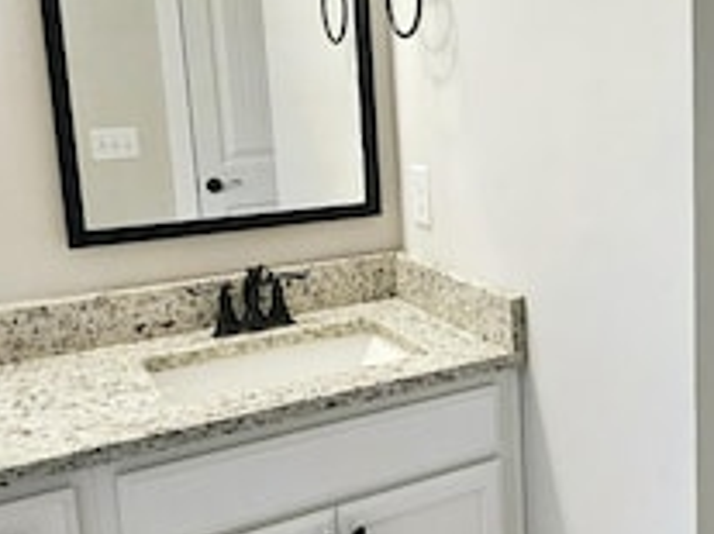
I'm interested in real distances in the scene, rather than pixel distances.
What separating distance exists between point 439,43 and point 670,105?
0.71 metres

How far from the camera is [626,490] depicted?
1.46 meters

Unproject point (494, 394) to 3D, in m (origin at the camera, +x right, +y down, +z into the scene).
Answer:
(0.25, 0.22, 1.69)

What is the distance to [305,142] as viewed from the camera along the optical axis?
2024 mm

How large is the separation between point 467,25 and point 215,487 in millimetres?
876

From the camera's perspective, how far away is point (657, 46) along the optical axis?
1214 millimetres

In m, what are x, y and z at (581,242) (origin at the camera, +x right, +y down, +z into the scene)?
(0.35, -0.04, 1.46)

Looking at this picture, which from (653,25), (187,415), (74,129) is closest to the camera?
(653,25)

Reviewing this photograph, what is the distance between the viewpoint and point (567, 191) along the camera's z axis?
147 cm

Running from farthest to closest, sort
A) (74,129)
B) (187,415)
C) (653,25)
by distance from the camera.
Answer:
(74,129)
(187,415)
(653,25)

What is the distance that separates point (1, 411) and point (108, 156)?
515 mm

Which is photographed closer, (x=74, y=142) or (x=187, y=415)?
(x=187, y=415)

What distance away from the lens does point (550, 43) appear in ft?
4.77

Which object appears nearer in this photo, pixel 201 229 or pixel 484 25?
pixel 484 25

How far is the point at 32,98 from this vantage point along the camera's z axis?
1.83m

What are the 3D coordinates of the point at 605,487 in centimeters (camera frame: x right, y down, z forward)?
(40, 35, 151)

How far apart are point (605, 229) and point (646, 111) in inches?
8.1

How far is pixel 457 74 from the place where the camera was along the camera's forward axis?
1.78 m

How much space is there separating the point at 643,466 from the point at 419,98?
0.89 meters

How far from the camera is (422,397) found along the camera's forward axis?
1617 millimetres

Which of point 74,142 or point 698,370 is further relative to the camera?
point 74,142

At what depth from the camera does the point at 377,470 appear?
5.30ft

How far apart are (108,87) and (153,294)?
0.39 m
